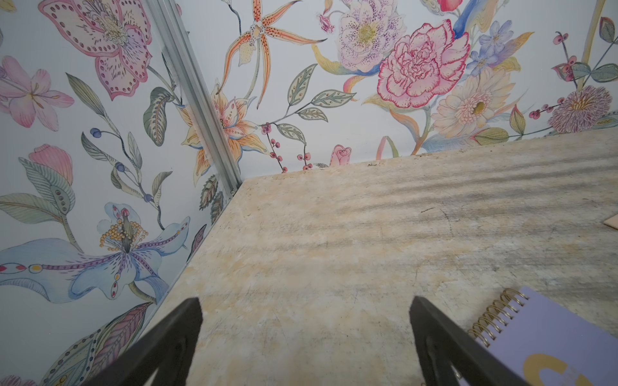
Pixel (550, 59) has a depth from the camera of 0.376 m.
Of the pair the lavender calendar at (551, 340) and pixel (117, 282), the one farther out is pixel (117, 282).
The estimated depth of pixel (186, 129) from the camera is 0.446 m.
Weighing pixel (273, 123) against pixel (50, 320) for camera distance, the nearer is pixel (50, 320).
